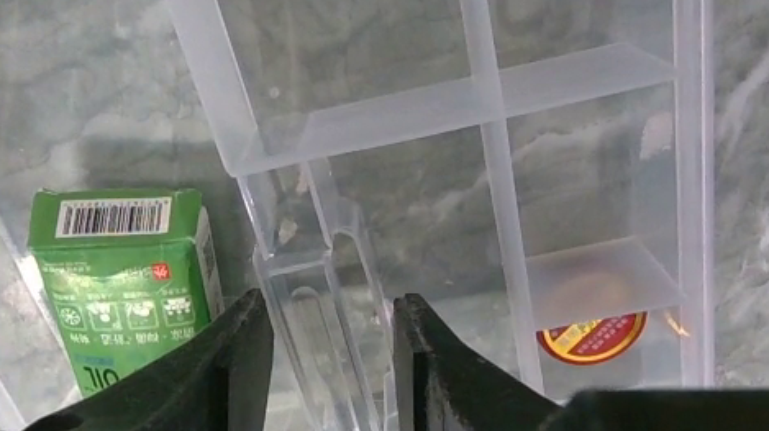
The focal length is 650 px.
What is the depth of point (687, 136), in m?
0.14
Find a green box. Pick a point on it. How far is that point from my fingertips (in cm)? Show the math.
Where the fingertips would meet: pixel (344, 296), depth ≈ 14.9 cm
Green box: pixel (125, 279), depth ≈ 12.9 cm
Ahead = object depth - fingertip depth = 12.9 - 14.9 = -2.0 cm
Right of the fingertips ≈ -4.3 cm
Down from the fingertips ≈ -0.6 cm
Straight-line distance = √(ahead² + right² + down²) = √((-2.0)² + (-4.3)² + (-0.6)²) = 4.8 cm
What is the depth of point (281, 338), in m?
0.16
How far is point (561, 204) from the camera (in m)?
0.15
